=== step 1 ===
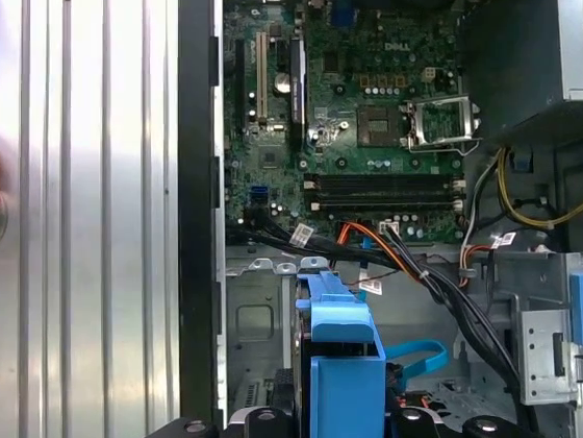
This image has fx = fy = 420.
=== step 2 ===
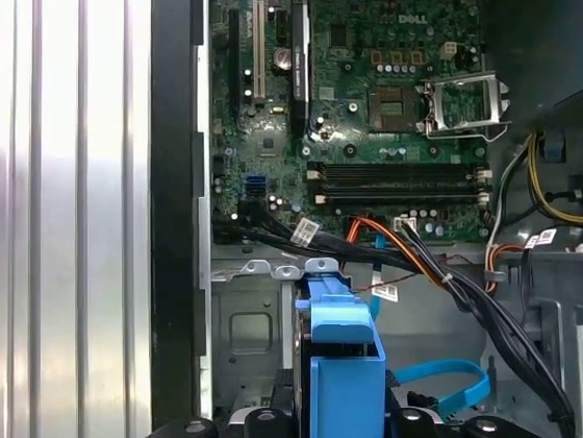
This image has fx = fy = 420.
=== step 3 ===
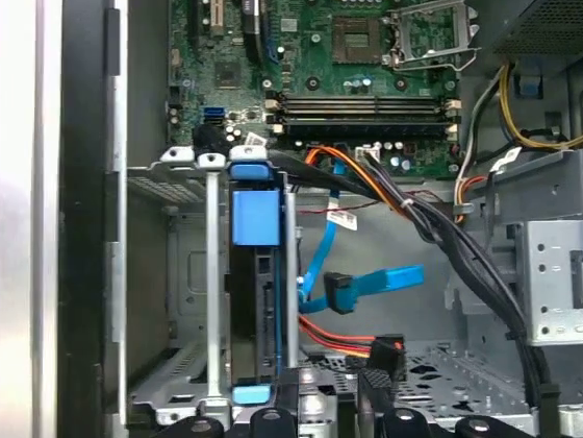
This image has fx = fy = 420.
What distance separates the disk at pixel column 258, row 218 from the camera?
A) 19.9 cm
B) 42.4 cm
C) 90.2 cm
A) 19.9 cm

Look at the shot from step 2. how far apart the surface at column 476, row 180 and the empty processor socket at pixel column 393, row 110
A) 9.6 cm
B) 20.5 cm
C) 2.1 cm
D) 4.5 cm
A) 9.6 cm

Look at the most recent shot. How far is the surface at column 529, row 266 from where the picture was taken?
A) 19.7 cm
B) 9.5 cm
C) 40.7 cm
A) 19.7 cm

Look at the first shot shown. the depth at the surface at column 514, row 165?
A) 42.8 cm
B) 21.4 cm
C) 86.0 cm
A) 42.8 cm

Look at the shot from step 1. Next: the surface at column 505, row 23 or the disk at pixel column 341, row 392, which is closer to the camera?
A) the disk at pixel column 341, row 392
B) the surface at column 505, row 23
A) the disk at pixel column 341, row 392

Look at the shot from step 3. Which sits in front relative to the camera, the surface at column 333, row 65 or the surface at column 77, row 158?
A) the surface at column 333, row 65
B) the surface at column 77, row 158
B) the surface at column 77, row 158

